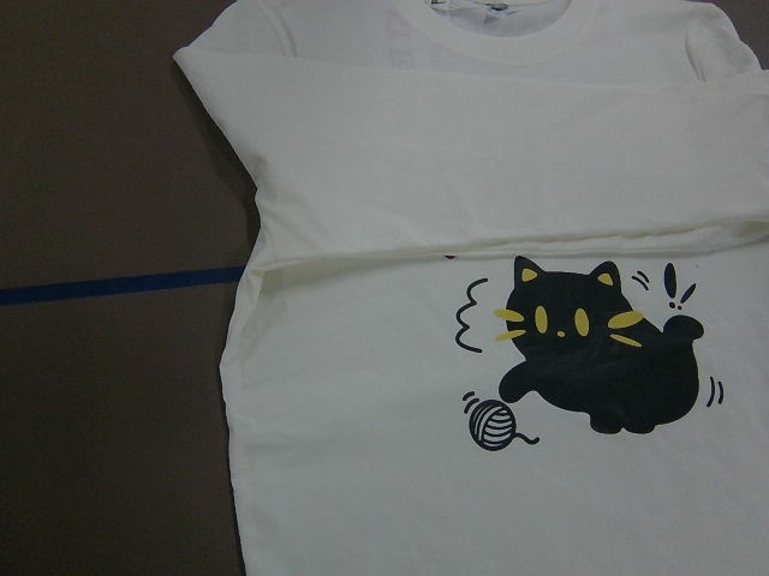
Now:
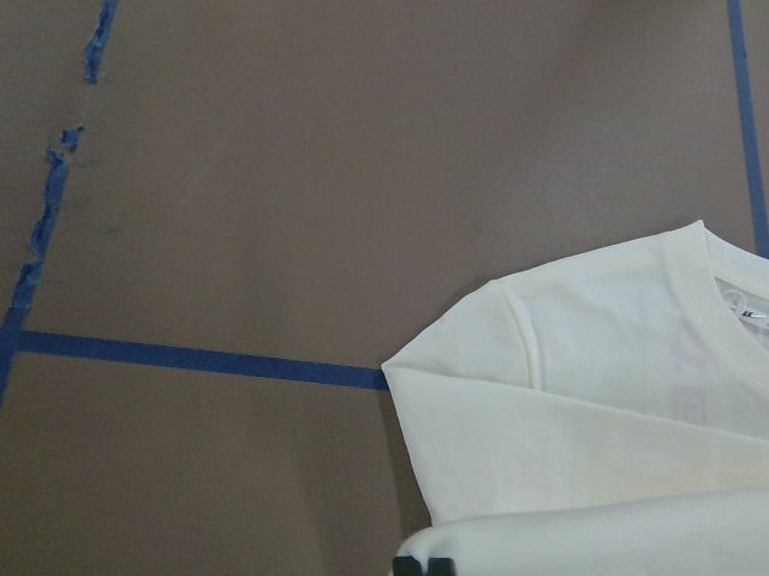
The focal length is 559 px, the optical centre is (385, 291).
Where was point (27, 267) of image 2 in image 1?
out of view
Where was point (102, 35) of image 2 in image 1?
out of view
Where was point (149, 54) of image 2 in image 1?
out of view
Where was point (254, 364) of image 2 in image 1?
[100, 284]
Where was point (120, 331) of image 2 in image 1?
out of view
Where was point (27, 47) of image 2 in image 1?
out of view
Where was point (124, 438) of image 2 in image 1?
out of view
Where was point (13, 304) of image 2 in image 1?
out of view
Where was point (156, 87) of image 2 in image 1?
out of view
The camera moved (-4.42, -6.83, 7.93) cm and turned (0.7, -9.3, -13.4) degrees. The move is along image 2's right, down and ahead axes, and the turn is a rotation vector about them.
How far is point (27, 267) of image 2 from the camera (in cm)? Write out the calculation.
Same point in image 1: out of view, so can't triangulate
Depth by eye ≈ 27.5 cm
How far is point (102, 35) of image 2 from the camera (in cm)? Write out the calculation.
Same point in image 1: out of view, so can't triangulate
Depth by eye ≈ 31.5 cm
